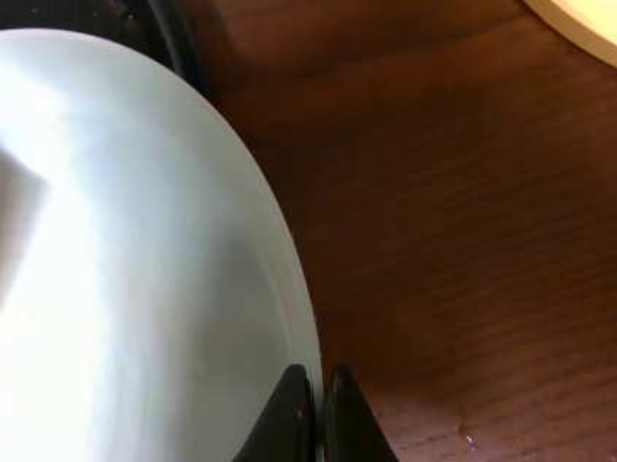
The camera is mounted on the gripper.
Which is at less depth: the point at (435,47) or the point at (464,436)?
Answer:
point at (464,436)
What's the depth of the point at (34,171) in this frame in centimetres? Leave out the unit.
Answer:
13.8
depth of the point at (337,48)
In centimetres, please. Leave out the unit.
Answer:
15.5
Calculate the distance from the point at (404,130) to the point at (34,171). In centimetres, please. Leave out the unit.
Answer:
11.1
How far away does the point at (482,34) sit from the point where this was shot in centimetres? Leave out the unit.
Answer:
15.0
